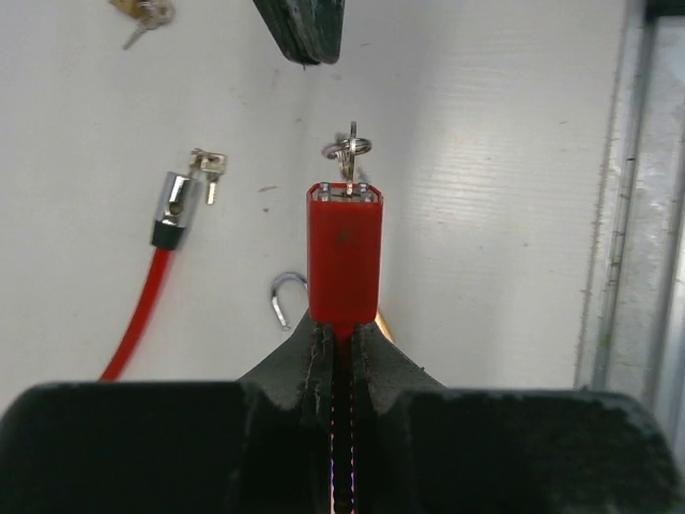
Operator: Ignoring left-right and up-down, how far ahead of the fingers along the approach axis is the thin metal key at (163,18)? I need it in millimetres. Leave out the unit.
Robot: 290
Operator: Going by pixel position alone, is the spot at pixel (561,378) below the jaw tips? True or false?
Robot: True
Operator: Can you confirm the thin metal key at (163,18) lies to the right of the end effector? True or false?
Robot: False
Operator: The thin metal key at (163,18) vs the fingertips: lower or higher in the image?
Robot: Higher
